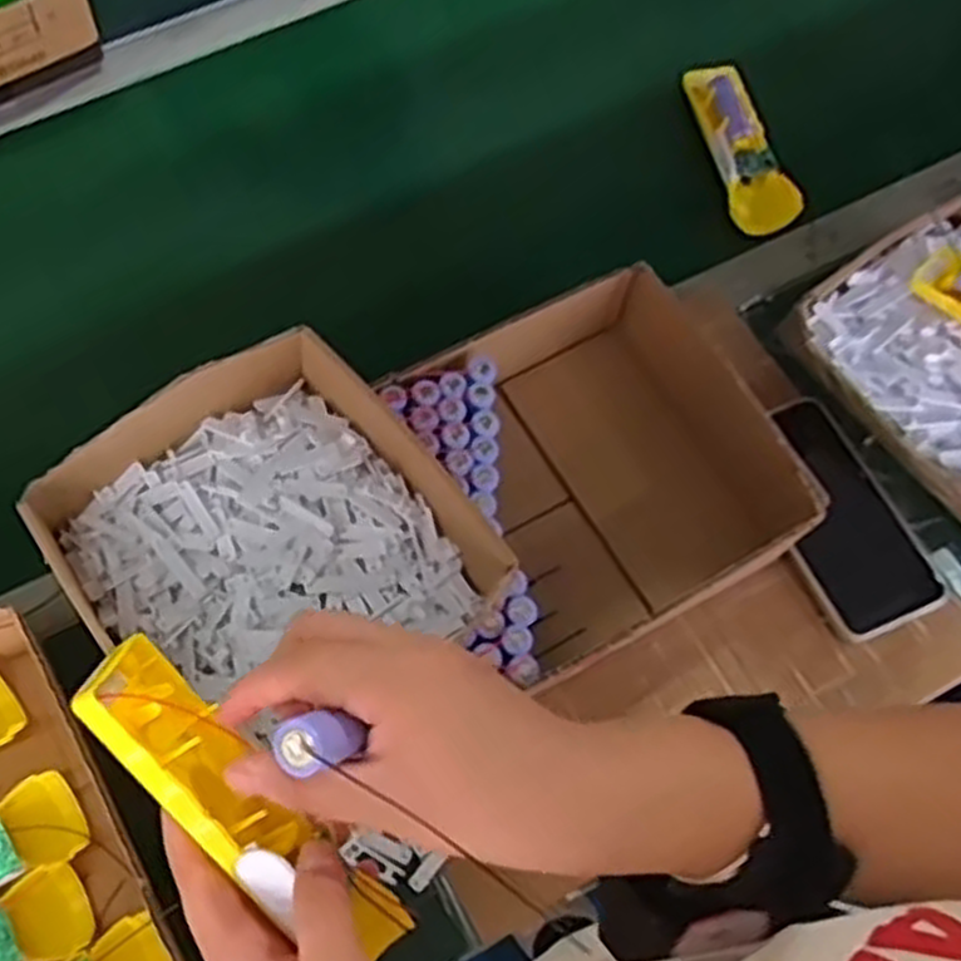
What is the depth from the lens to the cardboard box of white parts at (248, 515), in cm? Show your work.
Edges: (20, 515), (485, 515)
Real size across the line of sight ≈ 25.7 cm
Size in pixels = 485 − 20 = 465 px
Focal length ≈ 990 px
Depth = focal length × real size / size in pixels = 990 × 25.7 / 465 = 54.7 cm
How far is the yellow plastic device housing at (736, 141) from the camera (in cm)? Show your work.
Edges: (694, 68), (780, 233)
Real size across the line of sight ≈ 14.7 cm
Size in pixels = √((780 − 694)² + (233 − 68)²) = 186 px
Depth = focal length × real size / size in pixels = 990 × 14.7 / 186 = 78.2 cm
